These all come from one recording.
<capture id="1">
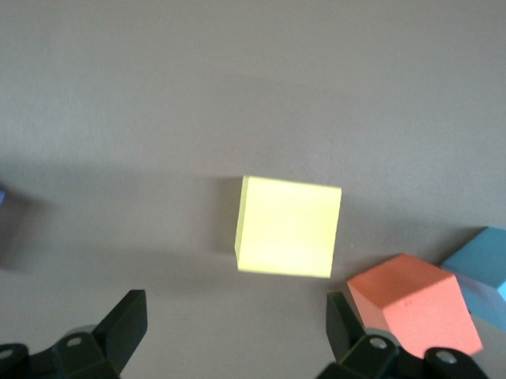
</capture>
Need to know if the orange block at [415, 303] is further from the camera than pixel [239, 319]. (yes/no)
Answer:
No
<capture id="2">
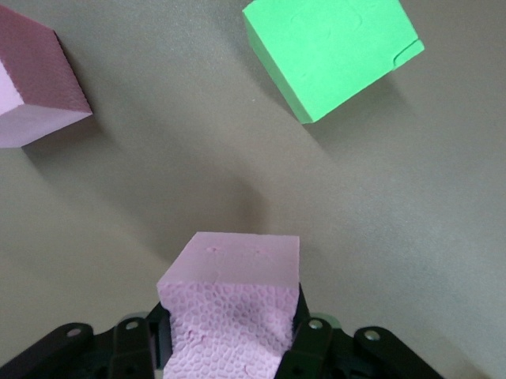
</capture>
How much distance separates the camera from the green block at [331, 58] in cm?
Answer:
That's 14.2 centimeters.
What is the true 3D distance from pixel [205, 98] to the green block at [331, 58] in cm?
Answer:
About 9.4 centimeters, straight-line.
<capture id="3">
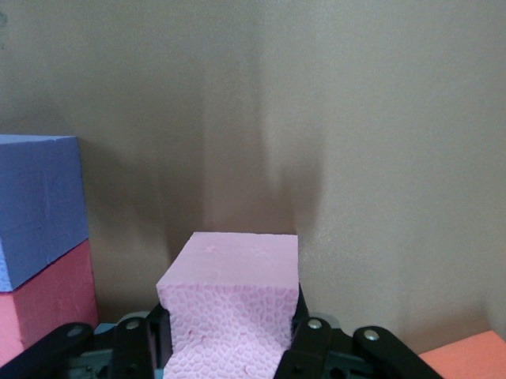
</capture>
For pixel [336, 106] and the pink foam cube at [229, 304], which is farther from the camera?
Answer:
That's pixel [336, 106].
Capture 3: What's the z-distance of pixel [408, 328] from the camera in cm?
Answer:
Around 19.2 centimeters.
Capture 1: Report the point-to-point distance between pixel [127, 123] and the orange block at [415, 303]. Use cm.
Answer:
Straight line: 25.1 centimeters.
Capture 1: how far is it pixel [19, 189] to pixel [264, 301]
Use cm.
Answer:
About 21.3 centimeters.
